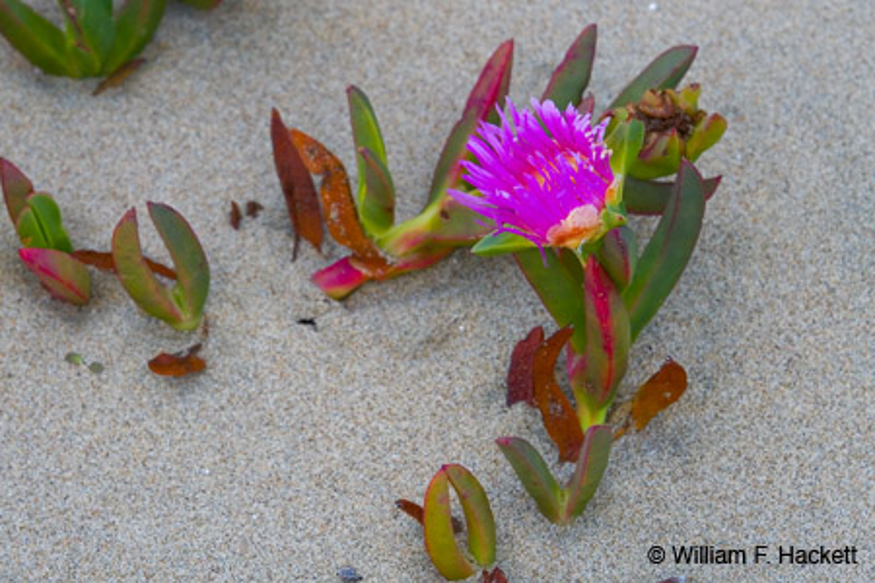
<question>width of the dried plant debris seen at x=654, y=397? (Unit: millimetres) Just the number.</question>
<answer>10</answer>
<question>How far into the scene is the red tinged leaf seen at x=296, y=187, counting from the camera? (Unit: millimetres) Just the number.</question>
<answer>567</answer>
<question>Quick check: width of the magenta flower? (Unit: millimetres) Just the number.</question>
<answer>42</answer>
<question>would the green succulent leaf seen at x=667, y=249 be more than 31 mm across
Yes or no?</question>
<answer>No.</answer>
